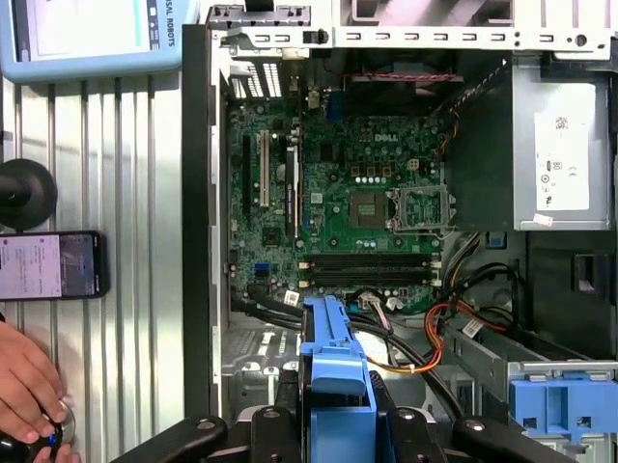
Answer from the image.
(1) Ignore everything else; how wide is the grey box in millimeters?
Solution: Approximately 146 millimetres.
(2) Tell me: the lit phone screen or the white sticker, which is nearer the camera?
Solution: The white sticker.
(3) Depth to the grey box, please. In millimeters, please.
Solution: Approximately 304 millimetres.
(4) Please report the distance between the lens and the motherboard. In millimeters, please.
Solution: Approximately 443 millimetres.
